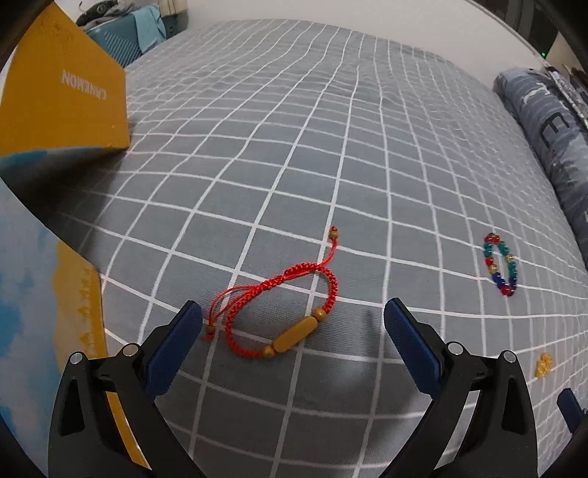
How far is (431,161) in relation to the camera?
0.24 m

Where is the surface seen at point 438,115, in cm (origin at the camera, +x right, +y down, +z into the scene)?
(30.1, -26.0, 34.0)

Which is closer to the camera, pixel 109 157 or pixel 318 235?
pixel 318 235

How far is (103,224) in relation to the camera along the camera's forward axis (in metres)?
0.15

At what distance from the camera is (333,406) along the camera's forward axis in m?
0.10

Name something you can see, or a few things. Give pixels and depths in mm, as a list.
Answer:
- checked bedspread [330,147]: 223 mm

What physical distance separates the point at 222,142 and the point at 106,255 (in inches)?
6.33

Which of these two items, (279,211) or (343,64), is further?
(343,64)

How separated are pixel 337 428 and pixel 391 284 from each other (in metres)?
0.10

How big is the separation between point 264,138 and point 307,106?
11.1 centimetres

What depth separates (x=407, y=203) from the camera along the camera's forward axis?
0.621 feet

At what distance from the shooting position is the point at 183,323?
0.297ft

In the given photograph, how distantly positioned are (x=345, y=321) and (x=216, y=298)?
8.1 cm

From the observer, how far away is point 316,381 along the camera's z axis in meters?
0.11

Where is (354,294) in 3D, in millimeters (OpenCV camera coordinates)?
(41, 34, 140)

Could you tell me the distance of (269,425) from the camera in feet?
0.31

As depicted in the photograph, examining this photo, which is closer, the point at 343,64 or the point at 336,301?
the point at 336,301

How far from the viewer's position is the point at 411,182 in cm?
20.8
